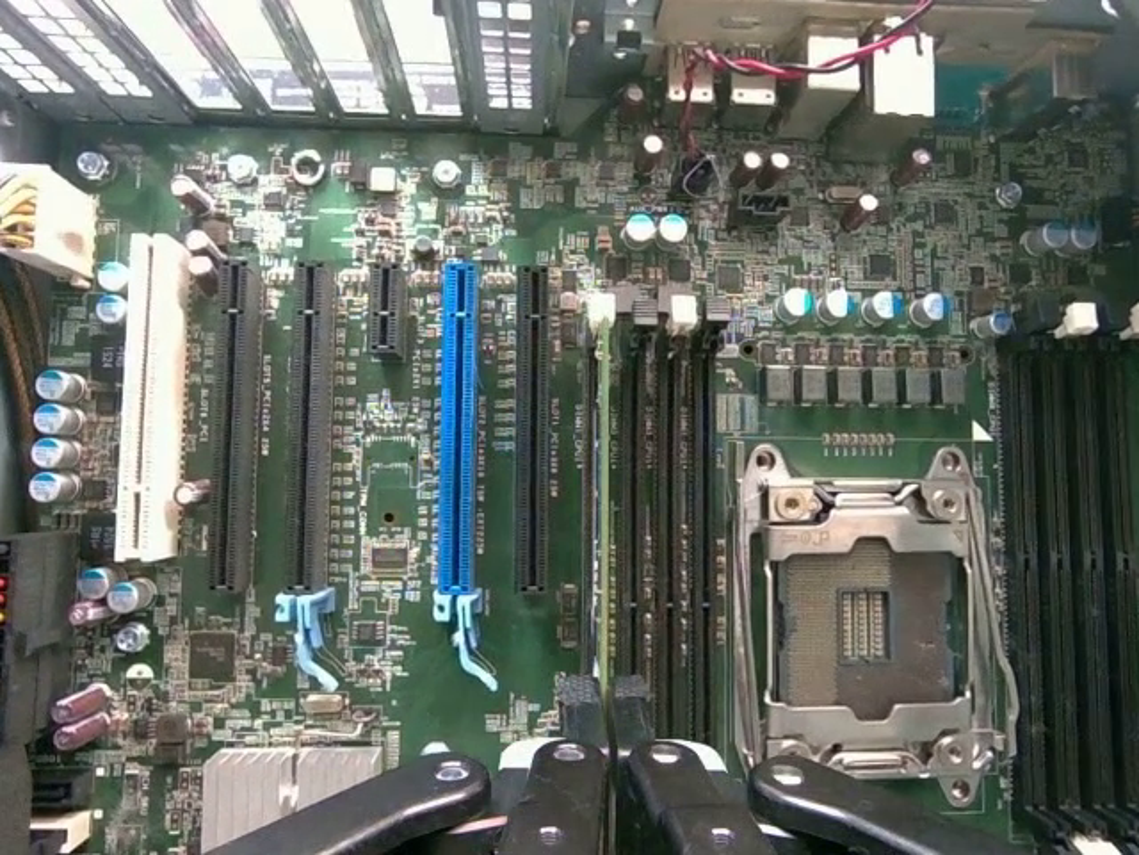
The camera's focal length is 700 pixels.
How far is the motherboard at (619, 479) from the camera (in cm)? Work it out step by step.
Real size: about 27.4 cm
Endpoints: (38, 490), (1006, 473)
Size in the image = sqrt((1006 - 38)^2 + (490 - 473)^2) = 968 px
Distance = focal length * real size / size in the image = 700 * 27.4 / 968 = 19.8 cm
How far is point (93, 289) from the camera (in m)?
0.20
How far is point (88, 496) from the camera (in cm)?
19.2
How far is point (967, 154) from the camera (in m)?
0.22
